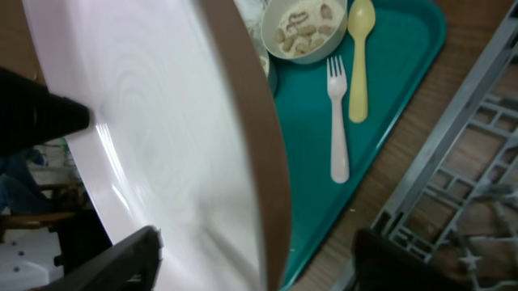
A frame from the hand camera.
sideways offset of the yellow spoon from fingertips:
130mm right.
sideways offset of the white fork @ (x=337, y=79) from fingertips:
102mm right.
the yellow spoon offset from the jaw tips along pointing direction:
292mm.
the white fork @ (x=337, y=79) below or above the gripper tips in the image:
Above.
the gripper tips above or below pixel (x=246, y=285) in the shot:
Above.
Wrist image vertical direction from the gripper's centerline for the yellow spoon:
Up.
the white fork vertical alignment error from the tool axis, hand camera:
6mm up.
